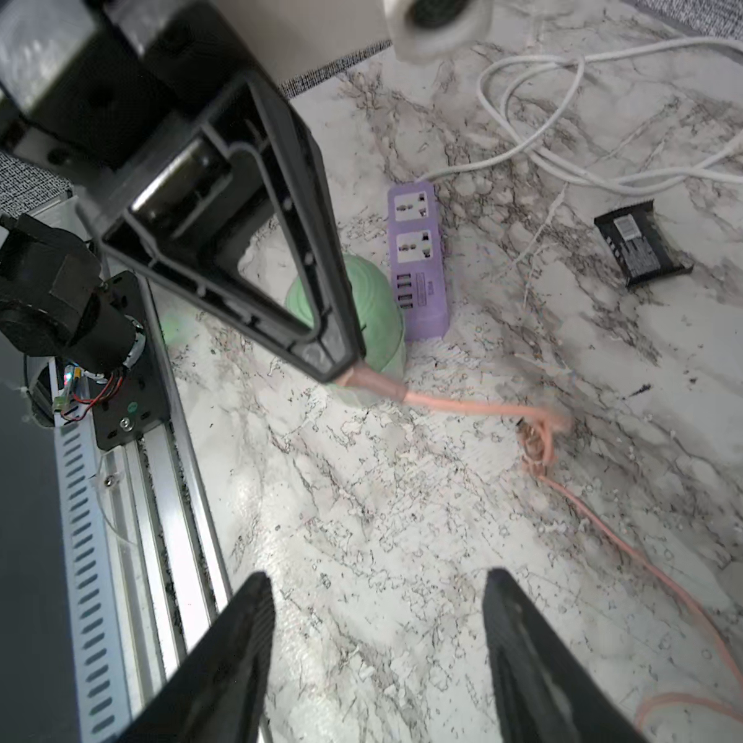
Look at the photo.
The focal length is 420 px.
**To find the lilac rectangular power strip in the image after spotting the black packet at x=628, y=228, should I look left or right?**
left

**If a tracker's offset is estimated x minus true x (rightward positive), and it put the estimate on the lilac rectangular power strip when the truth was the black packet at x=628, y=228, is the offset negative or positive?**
negative

